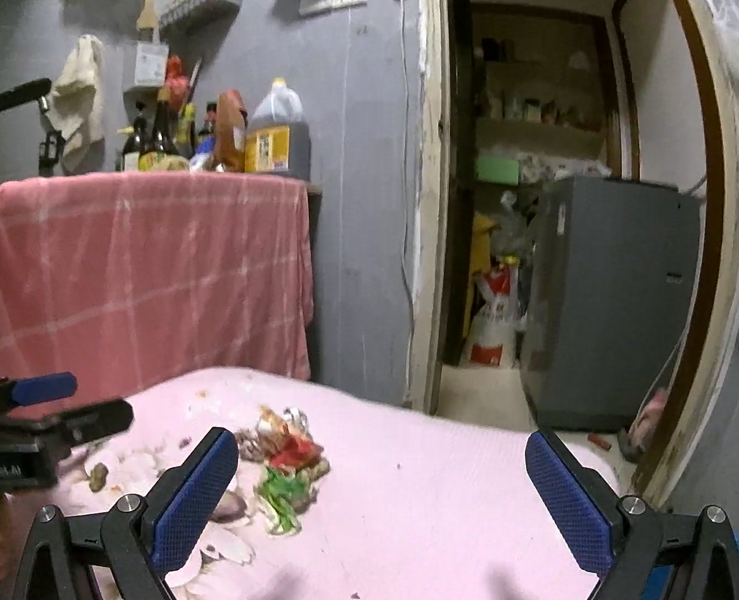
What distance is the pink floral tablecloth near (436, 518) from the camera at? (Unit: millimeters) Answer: ~184 mm
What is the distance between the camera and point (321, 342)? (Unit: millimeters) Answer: ~791 mm
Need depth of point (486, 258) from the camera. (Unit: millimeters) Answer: ~1529 mm
